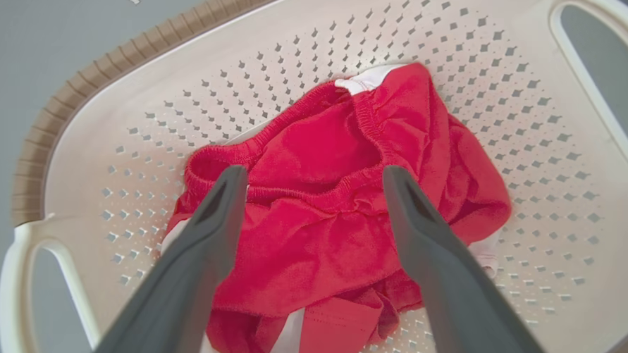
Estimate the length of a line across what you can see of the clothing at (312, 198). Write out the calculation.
True span ≈ 17.4 cm
Edges: (262, 129), (398, 317)
Apparent span = √((398 - 262)² + (317 - 129)²) = 232 px
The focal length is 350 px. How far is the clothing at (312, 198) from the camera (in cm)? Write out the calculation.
Depth = focal length × true span / apparent span = 350 × 17.4 / 232 = 26.2 cm
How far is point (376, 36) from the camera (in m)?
0.241
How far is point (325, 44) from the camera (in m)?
0.227
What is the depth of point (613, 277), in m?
0.177
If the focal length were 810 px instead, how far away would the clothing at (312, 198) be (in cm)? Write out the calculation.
Depth = focal length × true span / apparent span = 810 × 17.4 / 232 = 60.7 cm
